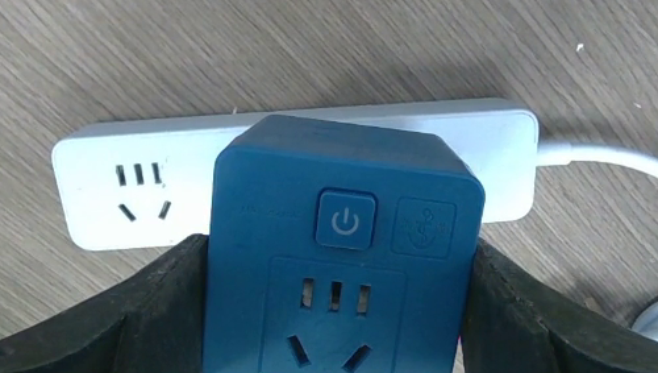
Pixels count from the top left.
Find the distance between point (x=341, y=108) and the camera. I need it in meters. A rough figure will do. 0.22 m.
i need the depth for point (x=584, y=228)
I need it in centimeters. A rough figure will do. 25 cm.
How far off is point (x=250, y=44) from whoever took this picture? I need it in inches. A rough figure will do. 8 in.
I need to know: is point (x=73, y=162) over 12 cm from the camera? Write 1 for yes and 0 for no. 1
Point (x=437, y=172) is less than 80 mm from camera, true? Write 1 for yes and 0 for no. 0
